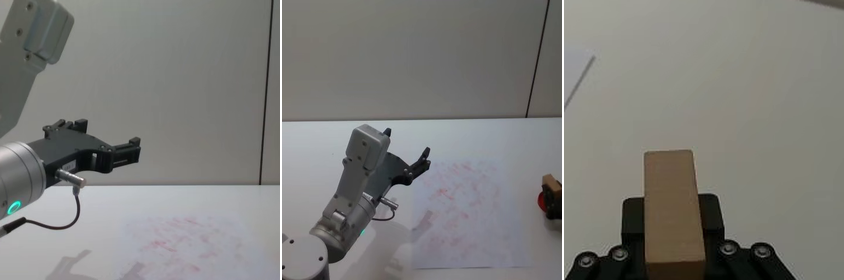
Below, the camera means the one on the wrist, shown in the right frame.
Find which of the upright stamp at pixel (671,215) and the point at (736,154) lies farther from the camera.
point at (736,154)

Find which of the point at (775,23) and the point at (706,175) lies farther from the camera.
point at (775,23)

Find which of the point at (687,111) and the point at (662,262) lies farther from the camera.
point at (687,111)

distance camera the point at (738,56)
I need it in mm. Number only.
338

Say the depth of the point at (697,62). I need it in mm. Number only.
322

